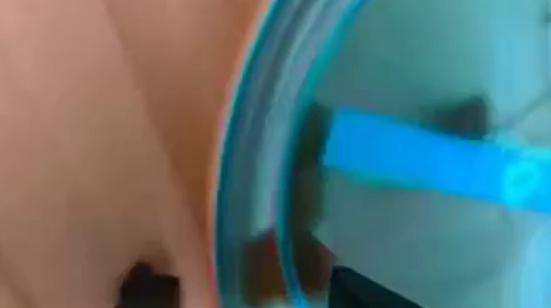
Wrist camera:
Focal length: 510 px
Operator: Would the tool's pointing direction hit within 1.1 in of the small translucent blue plate near (469, 101)?
Robot: no
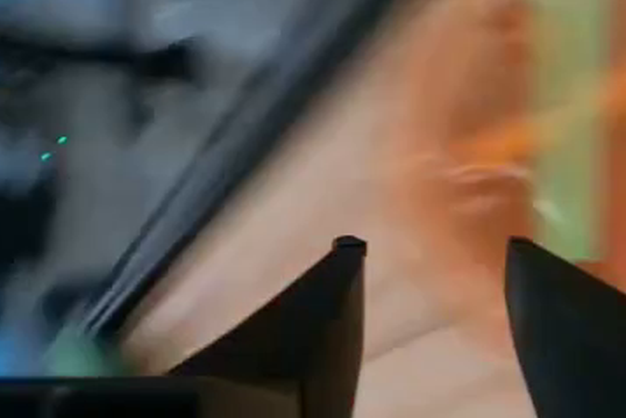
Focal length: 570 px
Operator: Would the tool's pointing direction hit within 1 in of the translucent yellow-green plate near (577, 106)?
Robot: no
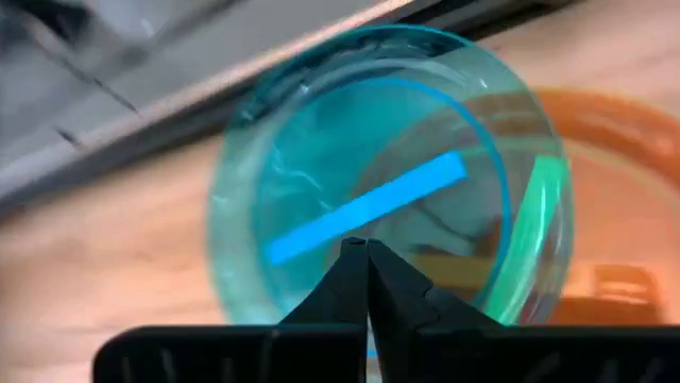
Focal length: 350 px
Operator: Would the tool's pointing direction hit within 2 in of the orange plate near (627, 192)?
Robot: no
